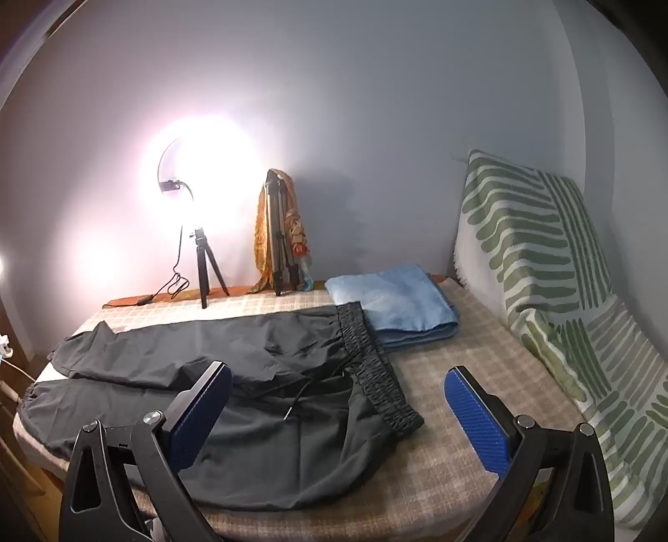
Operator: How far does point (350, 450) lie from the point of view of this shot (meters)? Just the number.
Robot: 0.253
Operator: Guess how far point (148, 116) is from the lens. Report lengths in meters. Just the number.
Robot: 0.436
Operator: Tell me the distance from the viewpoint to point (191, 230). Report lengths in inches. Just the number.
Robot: 22.4
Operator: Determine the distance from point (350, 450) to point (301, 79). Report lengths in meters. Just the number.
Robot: 0.751
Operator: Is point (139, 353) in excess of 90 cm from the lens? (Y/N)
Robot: N
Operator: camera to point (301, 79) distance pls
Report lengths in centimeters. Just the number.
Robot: 48.2
